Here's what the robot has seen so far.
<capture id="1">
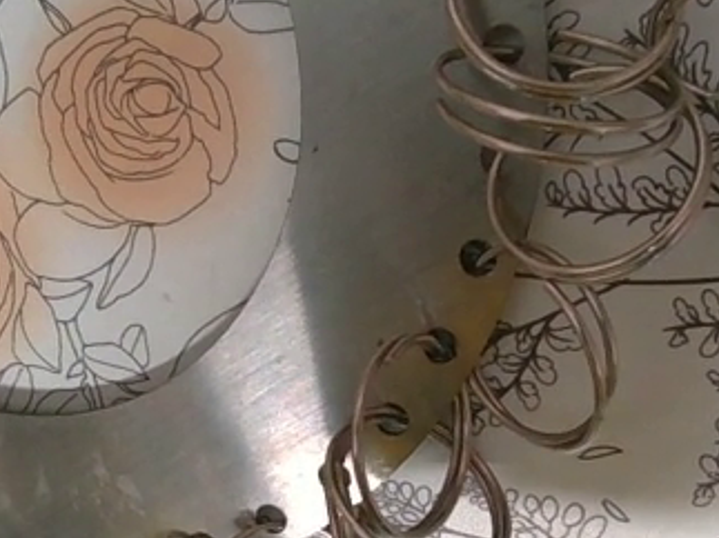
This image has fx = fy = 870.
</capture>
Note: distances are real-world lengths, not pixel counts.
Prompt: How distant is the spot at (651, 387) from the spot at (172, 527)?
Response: 68 mm.

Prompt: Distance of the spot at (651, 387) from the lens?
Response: 98 mm.

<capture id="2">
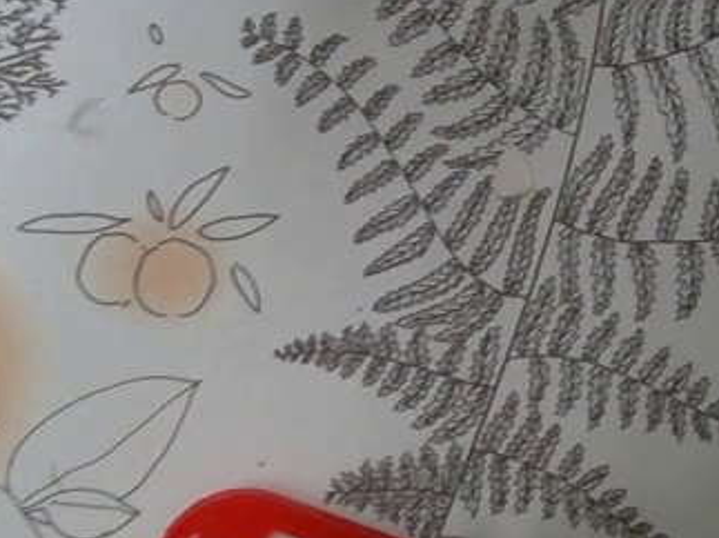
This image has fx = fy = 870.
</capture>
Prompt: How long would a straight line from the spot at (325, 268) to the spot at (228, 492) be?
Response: 32 mm.

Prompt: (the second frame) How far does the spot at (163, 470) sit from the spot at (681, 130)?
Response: 87 mm.

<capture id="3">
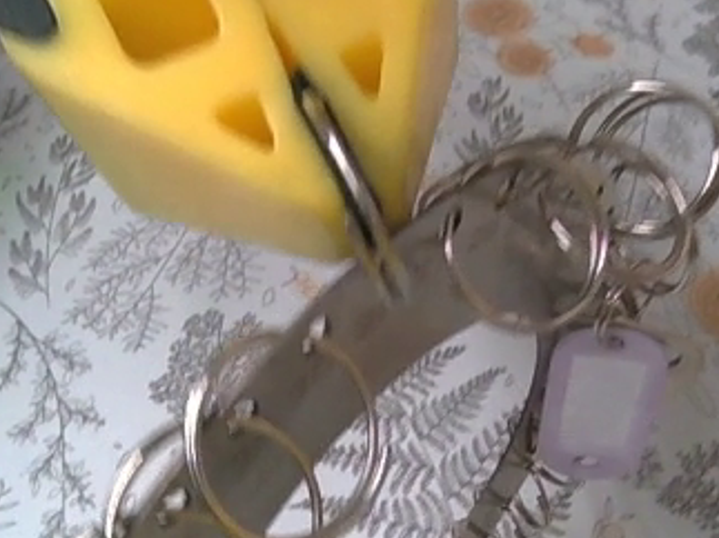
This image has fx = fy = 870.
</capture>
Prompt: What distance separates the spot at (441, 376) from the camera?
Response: 331 mm.

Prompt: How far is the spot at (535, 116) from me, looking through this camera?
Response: 424 mm.

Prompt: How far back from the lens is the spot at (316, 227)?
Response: 93 mm.

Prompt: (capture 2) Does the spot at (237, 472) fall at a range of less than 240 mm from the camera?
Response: Yes.

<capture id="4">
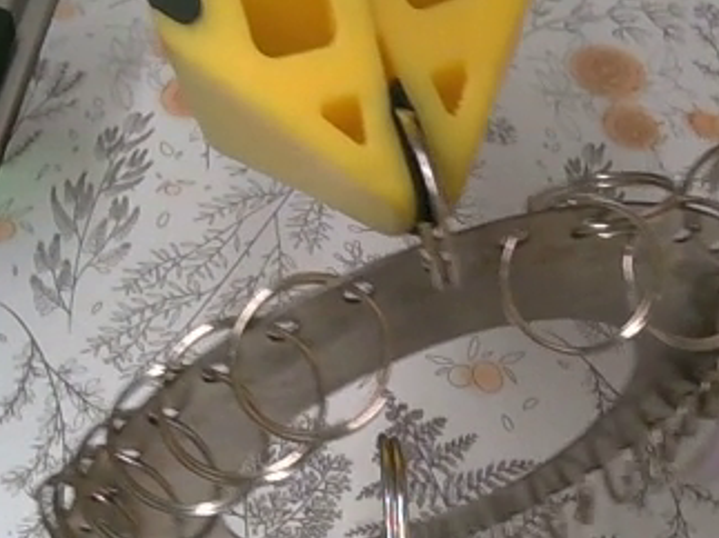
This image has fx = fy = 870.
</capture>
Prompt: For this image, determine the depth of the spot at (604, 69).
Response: 432 mm.

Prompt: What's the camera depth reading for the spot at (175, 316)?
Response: 321 mm.

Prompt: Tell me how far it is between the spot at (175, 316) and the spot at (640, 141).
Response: 226 mm.

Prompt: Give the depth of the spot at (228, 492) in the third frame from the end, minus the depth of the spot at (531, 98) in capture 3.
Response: -323 mm.

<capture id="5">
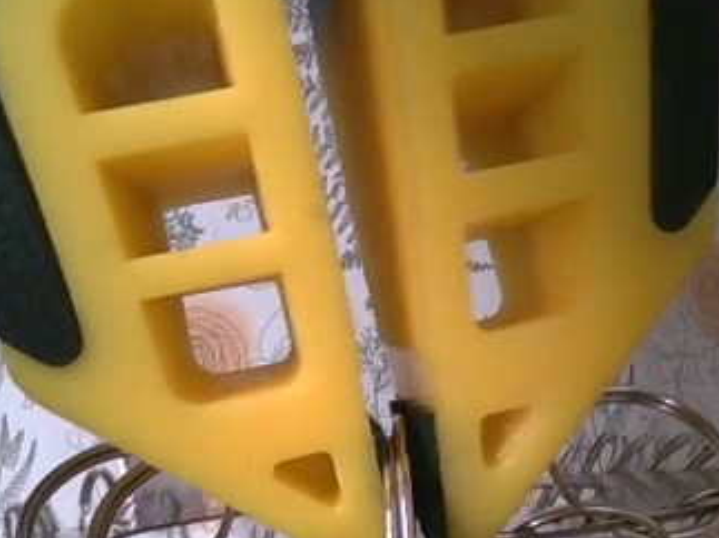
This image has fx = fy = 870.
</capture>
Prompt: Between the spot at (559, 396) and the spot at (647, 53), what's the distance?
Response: 29 mm.

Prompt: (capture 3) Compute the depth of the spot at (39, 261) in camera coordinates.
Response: 376 mm.

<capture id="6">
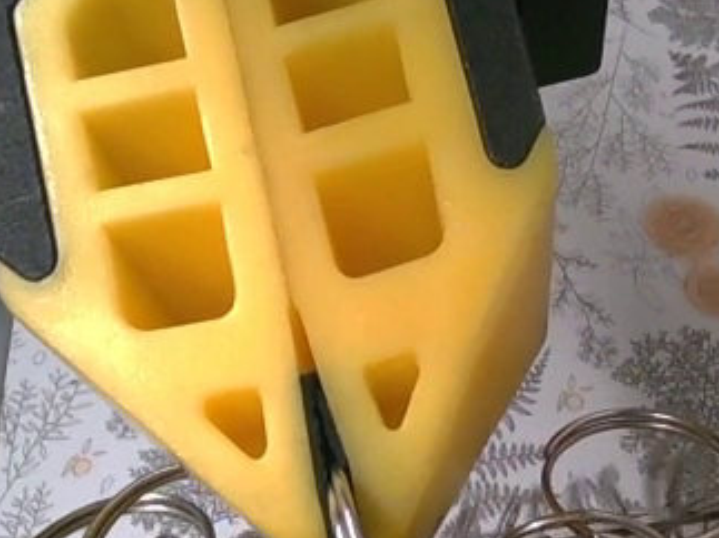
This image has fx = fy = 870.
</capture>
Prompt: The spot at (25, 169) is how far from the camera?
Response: 81 mm.

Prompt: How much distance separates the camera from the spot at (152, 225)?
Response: 79 mm.

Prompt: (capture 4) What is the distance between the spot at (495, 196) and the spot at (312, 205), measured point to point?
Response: 78 mm.

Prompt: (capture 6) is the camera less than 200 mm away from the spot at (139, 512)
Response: No.

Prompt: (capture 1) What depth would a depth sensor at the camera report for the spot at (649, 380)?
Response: 98 mm.

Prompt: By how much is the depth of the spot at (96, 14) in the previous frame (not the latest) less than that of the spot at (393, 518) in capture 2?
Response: 50 mm.

